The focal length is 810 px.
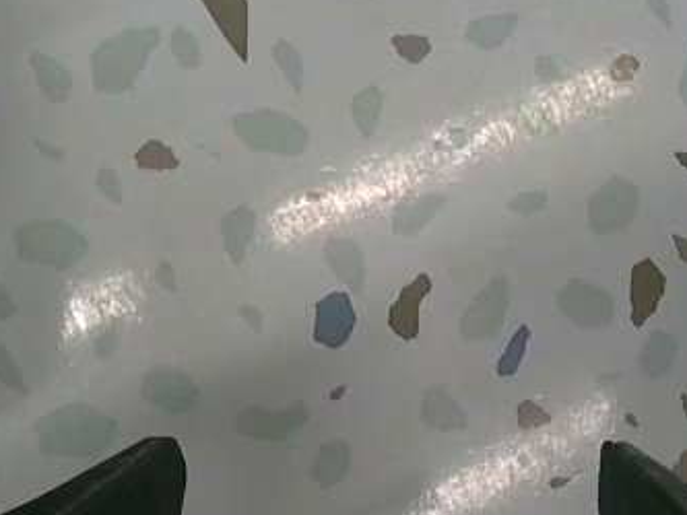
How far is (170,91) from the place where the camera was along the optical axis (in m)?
0.229

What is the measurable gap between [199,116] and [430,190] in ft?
0.221

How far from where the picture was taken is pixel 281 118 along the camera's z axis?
0.232 meters

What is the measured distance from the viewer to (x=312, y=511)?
0.224 metres

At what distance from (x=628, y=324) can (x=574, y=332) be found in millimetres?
18

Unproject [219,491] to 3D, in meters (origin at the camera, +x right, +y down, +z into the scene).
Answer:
(-0.034, 0.065, 0.222)

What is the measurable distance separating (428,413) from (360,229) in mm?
56

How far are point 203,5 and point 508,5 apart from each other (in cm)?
8.8

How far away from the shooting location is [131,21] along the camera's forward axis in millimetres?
230

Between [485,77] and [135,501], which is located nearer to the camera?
[135,501]

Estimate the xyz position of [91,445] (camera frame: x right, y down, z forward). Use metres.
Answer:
(-0.067, 0.051, 0.220)

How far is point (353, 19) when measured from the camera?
23.6 cm

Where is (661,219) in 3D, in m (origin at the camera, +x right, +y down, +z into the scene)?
(0.098, -0.012, 0.241)

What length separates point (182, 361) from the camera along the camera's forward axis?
224mm

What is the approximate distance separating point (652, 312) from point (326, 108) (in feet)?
0.378

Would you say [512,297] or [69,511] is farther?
[512,297]

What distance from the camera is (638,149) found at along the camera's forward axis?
0.794 feet

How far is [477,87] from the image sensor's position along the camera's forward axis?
238 millimetres

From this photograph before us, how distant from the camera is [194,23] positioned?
0.759 ft

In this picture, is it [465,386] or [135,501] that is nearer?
[135,501]
